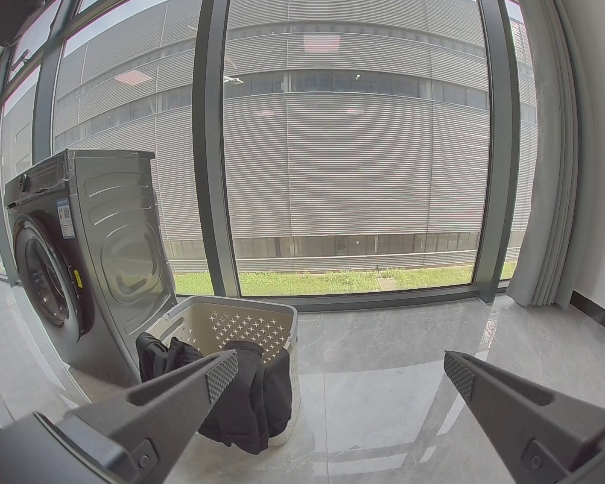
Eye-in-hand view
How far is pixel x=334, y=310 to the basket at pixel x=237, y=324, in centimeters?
61.9 centimeters

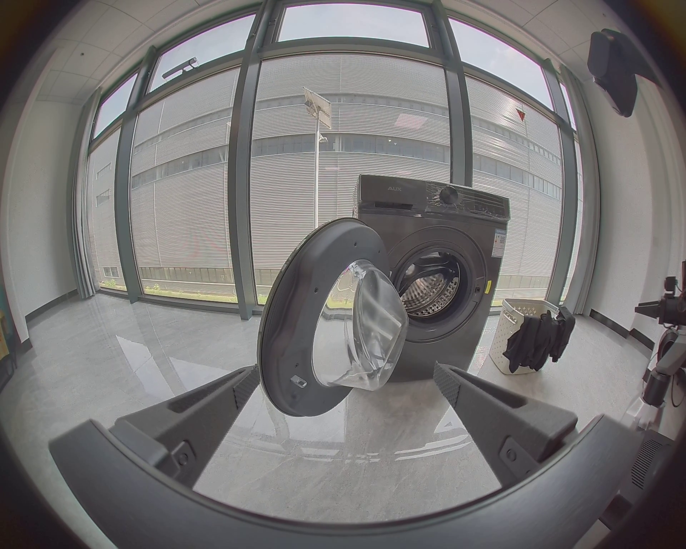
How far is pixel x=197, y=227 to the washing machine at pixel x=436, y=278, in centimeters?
163.5 centimeters

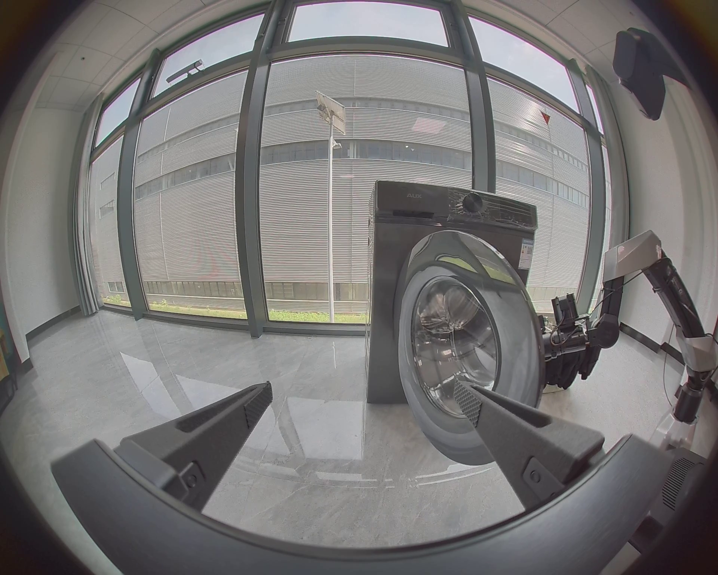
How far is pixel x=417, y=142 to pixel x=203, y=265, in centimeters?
172.3 centimeters

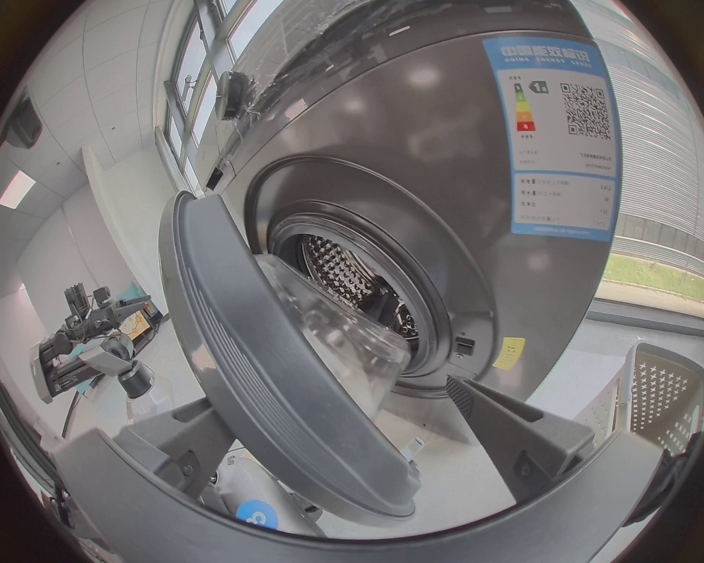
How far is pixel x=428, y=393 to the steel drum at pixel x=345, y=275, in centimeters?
42.2 centimeters

